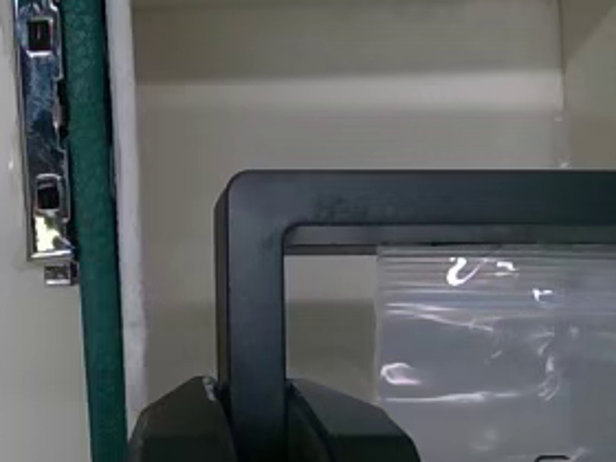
What distance is the point at 584,350 from the camera at, in cm? Format: JSON
Answer: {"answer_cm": 10.9}
Work out how far the point at 97,355 is from the camera's viewpoint. Use cm. Format: JSON
Answer: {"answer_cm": 9.2}
Where along the depth axis is the point at 42,7, counting from the camera, in cm? Format: JSON
Answer: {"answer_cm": 9.7}
Need depth of the point at 474,331 from the camera. Use cm. Format: JSON
Answer: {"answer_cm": 10.7}
Let me know the depth of the point at 509,159. Use cm. Format: JSON
Answer: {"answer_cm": 15.2}
Report the depth value at the point at 344,240. Use cm. Format: JSON
Answer: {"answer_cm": 10.3}
What is the depth value of the point at 201,390, in cm? Format: JSON
Answer: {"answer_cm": 9.6}
